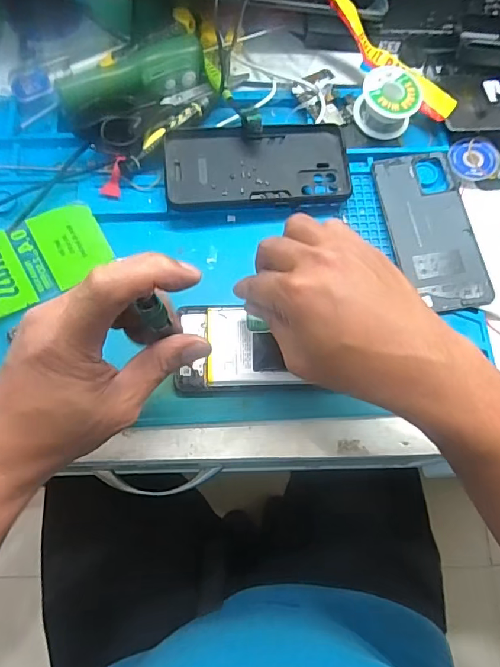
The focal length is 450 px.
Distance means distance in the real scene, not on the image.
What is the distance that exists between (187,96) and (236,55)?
0.088 metres

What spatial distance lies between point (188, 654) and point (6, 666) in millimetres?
807

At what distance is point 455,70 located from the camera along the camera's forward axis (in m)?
0.464

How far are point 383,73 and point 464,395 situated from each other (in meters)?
0.321

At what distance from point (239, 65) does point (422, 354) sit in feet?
1.249

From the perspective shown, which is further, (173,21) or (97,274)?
(173,21)

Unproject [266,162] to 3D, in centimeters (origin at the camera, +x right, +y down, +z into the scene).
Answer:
(1.5, -15.2, 41.5)

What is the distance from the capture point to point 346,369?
0.260m

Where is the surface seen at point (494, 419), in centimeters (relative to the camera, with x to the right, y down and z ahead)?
(13.6, 4.8, 24.9)

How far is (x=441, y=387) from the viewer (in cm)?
24.7

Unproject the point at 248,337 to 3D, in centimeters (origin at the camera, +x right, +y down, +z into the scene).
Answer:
(-0.1, 0.4, 36.4)

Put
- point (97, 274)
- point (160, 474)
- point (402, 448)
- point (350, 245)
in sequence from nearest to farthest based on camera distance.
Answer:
point (97, 274) → point (350, 245) → point (402, 448) → point (160, 474)

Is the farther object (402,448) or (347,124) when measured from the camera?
(347,124)

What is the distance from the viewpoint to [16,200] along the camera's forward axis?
408mm

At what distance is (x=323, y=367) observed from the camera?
0.271m

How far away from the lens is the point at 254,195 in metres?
0.407

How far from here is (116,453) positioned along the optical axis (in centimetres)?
33.8

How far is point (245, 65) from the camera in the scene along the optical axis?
0.479 m

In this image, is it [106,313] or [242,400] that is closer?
[106,313]

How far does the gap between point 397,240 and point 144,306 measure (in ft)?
0.832

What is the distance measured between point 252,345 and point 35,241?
205mm

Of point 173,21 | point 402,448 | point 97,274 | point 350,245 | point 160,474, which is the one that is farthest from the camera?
point 173,21

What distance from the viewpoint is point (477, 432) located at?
0.809 feet
